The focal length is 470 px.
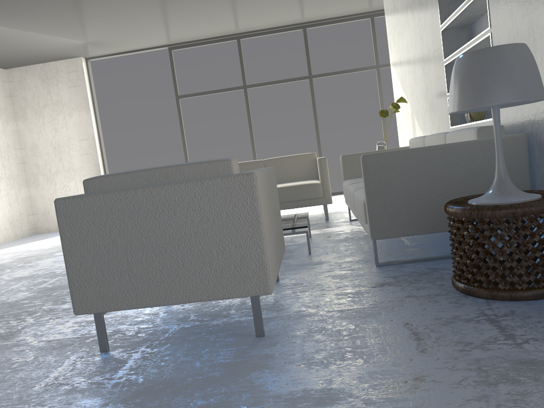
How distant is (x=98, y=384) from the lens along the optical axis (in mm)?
1484

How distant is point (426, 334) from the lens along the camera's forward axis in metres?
1.52

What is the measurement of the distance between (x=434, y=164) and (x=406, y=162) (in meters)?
0.14

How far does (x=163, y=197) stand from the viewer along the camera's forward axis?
166 centimetres

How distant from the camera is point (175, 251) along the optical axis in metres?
1.68

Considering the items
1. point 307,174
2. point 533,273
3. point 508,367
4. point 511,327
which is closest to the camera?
point 508,367

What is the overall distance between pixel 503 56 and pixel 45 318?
2343 mm

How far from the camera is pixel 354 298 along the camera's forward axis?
2.00m

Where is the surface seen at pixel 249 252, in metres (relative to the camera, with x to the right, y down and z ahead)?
(-0.08, 0.17, 1.66)

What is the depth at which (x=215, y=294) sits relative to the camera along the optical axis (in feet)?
5.52

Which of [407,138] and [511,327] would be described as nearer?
[511,327]

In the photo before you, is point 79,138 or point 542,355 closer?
point 542,355

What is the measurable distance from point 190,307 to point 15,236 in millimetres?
5629

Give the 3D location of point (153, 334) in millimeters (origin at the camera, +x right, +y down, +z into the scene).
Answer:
(-473, 524, 1884)

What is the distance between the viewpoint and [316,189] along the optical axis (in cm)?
440

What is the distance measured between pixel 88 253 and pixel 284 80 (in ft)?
18.2

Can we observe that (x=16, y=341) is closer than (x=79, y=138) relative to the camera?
Yes

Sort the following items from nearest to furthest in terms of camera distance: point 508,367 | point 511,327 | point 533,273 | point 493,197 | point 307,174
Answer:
point 508,367 < point 511,327 < point 533,273 < point 493,197 < point 307,174

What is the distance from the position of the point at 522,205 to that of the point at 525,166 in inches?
29.8

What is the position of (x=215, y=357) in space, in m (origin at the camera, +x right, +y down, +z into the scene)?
(-0.19, 0.51, 1.57)

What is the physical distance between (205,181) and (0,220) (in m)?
5.98

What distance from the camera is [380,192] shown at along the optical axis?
7.80 ft

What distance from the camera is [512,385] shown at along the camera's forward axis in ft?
3.79
